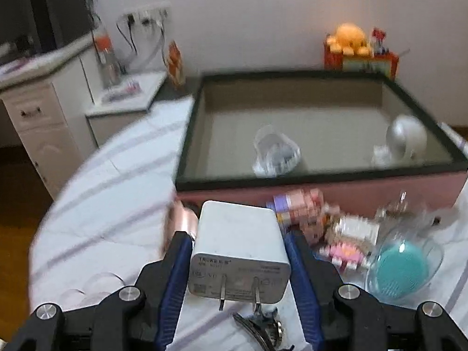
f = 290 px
Looking at the picture, what's the actual width of the white charger plug (inches)?
The white charger plug: about 1.4 inches.
Please report the distance between the lens and the white charger plug. (Unit: inches)
Around 3.9 inches.
